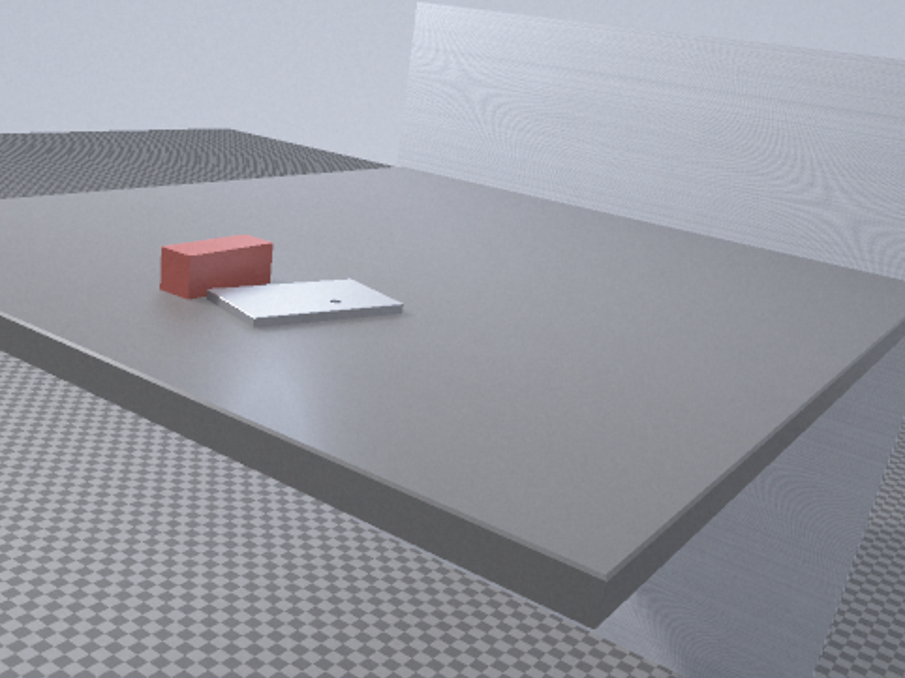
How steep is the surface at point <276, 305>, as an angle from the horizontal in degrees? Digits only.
1
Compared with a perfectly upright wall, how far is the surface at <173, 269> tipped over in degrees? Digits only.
0
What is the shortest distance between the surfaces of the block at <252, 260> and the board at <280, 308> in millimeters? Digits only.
5
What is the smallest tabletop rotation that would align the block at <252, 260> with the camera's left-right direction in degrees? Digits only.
58
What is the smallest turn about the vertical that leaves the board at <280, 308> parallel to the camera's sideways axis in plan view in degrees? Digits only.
40
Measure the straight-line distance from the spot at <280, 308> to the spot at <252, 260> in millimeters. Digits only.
88
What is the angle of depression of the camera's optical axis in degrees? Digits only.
17
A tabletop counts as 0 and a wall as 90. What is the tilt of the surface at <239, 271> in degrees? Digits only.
90
